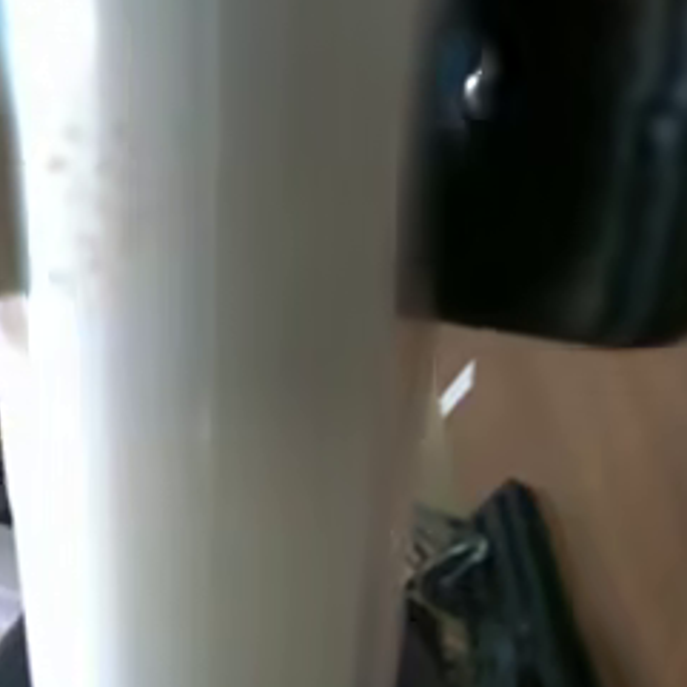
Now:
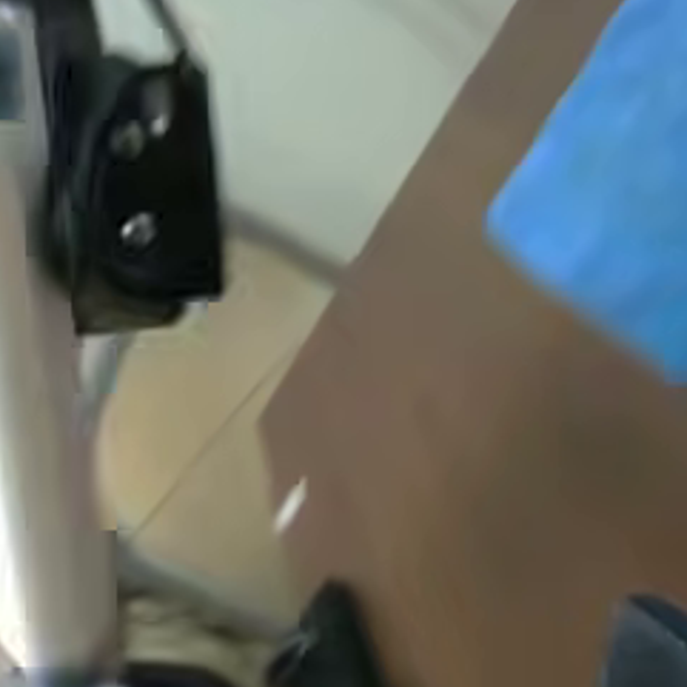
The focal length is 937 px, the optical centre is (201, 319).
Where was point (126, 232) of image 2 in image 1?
moved
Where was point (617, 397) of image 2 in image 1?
out of view
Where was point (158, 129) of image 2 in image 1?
moved
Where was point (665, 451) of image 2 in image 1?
out of view
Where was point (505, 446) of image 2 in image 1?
out of view
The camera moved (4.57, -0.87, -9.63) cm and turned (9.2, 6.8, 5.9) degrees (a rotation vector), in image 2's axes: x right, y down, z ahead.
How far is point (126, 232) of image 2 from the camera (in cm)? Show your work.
Same point in image 1: it moved, so can't triangulate
Depth ≈ 22.6 cm
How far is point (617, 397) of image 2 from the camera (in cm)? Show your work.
Same point in image 1: out of view, so can't triangulate
Depth ≈ 48.9 cm
